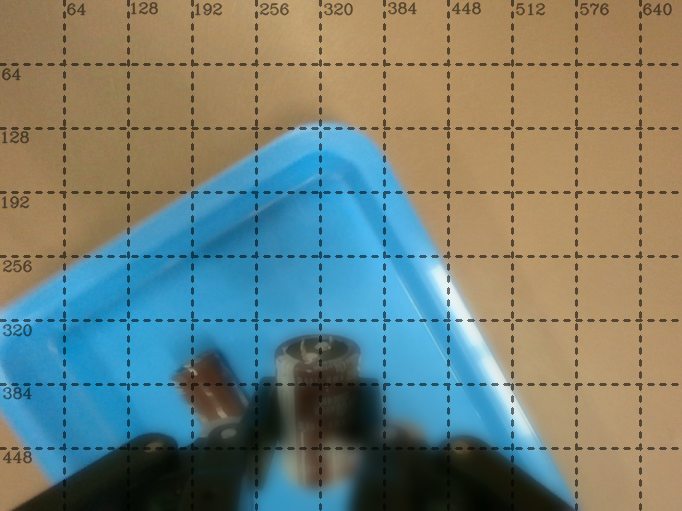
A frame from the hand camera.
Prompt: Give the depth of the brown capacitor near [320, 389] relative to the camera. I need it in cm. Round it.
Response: 13 centimetres

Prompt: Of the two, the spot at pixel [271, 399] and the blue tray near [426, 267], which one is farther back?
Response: the blue tray near [426, 267]

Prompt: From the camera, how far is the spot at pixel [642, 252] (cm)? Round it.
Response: 24 centimetres

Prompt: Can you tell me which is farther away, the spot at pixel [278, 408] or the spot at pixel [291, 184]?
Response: the spot at pixel [291, 184]

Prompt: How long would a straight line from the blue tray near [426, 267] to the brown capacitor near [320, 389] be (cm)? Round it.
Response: 10 centimetres

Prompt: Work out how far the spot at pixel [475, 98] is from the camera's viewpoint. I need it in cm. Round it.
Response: 23 centimetres

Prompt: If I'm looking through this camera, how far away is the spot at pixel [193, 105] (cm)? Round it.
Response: 24 centimetres

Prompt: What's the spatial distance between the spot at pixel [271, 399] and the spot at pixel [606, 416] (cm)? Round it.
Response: 23 centimetres

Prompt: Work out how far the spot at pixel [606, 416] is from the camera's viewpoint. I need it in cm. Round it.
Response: 26 centimetres

